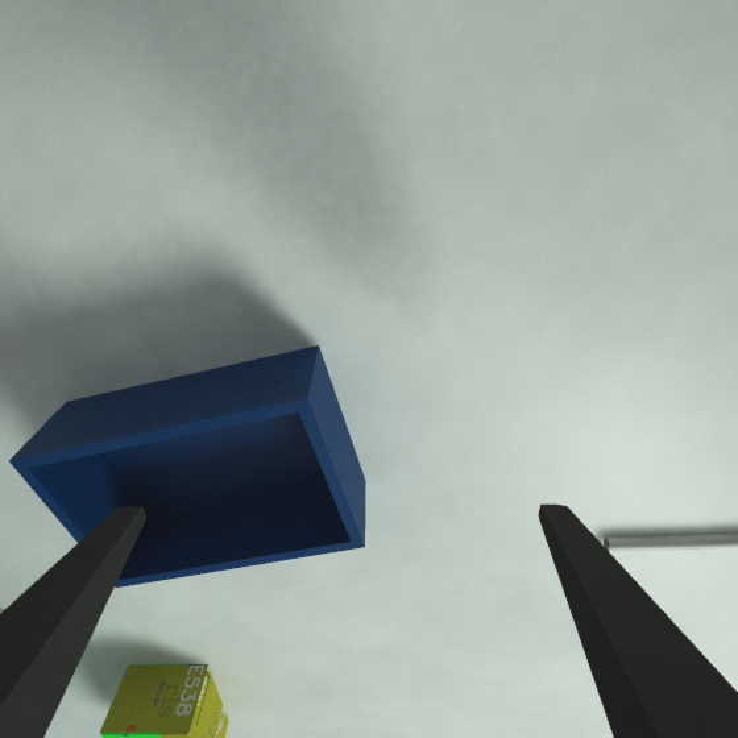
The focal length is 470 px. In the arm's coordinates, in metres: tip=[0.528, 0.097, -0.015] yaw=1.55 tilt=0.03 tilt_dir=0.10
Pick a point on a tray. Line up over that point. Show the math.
Tray: at (208, 475)
Spot straight below the gripper: (348, 408)
Error right in the picture ≈ -0.053 m
Error up in the picture ≈ -0.028 m
Picture right, in the arm's axes = (cos(yaw), sin(yaw)) = (cos(1.55), sin(1.55)) = (0.021, 1.000)
Picture up, in the arm's axes = (-sin(yaw), cos(yaw)) = (-1.000, 0.021)
Move = error right × picture right + error up × picture up = -0.053 × (0.021, 1.000) + (-0.028) × (-1.000, 0.021) = (0.027, -0.054) m
Goal = tip + move = (0.528, 0.097) + (0.027, -0.054) = (0.555, 0.043) m
Length of the move = √(0.027² + (-0.054)²) = 0.060 m
Lined up already (within 0.02 m)? 0.060 ≥ 0.02, so no
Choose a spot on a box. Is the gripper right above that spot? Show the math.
Box: at (166, 704)
Spot straight below the gripper: (348, 408)
Error right in the picture ≈ -0.096 m
Error up in the picture ≈ -0.165 m
Picture right, in the arm's axes = (cos(yaw), sin(yaw)) = (cos(1.55), sin(1.55)) = (0.021, 1.000)
Picture up, in the arm's axes = (-sin(yaw), cos(yaw)) = (-1.000, 0.021)
Move = error right × picture right + error up × picture up = -0.096 × (0.021, 1.000) + (-0.165) × (-1.000, 0.021) = (0.163, -0.099) m
Goal = tip + move = (0.528, 0.097) + (0.163, -0.099) = (0.691, -0.002) m
Length of the move = √(0.163² + (-0.099)²) = 0.191 m
Lined up (within 0.02 m)? 0.191 ≥ 0.02, so no
